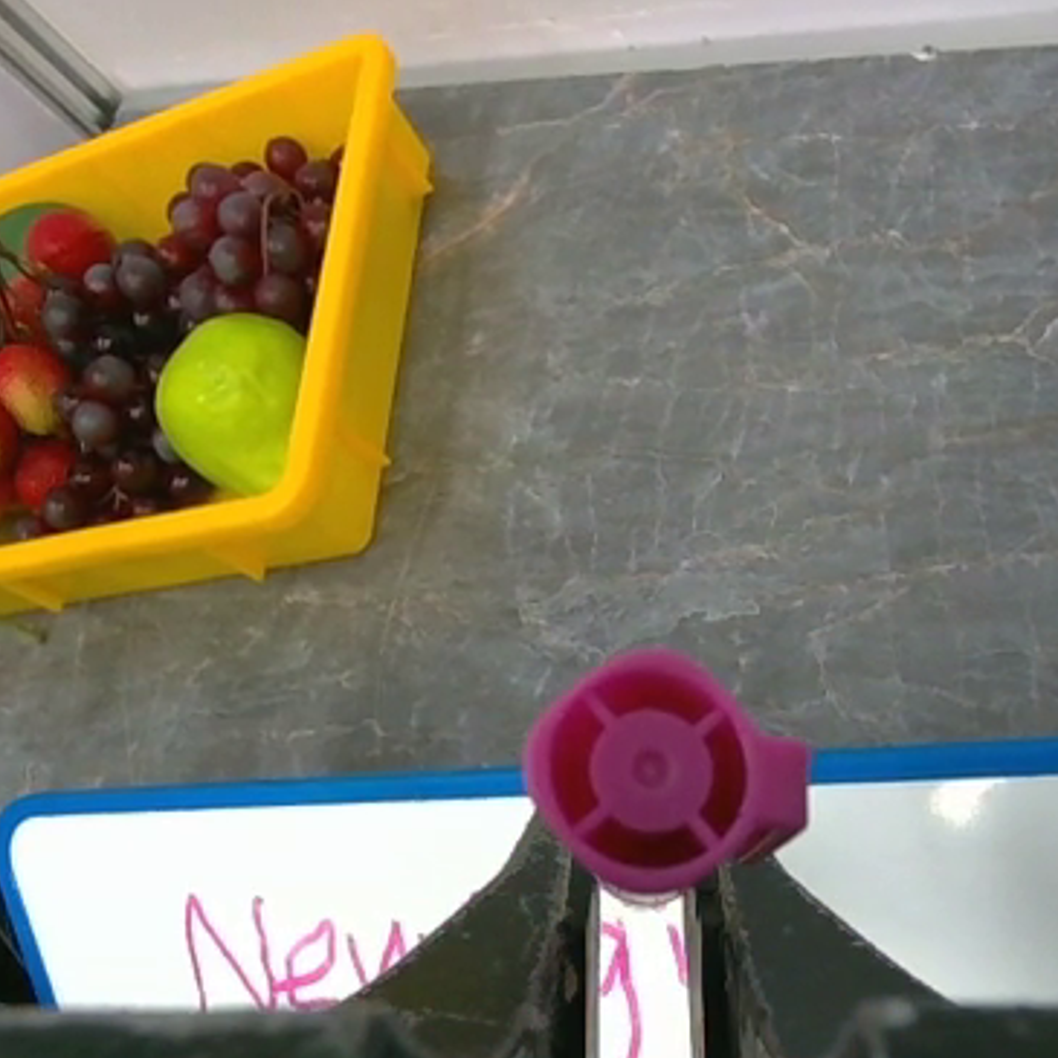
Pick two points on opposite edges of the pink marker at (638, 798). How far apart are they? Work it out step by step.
Physical span ~ 1.6 cm
Edges: (572, 853), (742, 713)
Apparent span = sqrt((742 - 572)**2 + (853 - 713)**2) = 220 px
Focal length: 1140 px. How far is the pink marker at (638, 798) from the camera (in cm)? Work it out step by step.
Depth = focal length * physical span / apparent span = 1140 * 1.6 / 220 = 8.3 cm
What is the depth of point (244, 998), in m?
0.283
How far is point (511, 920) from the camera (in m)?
0.098
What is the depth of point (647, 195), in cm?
48.8
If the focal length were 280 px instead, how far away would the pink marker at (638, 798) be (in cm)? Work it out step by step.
Depth = focal length * physical span / apparent span = 280 * 1.6 / 220 = 2.0 cm
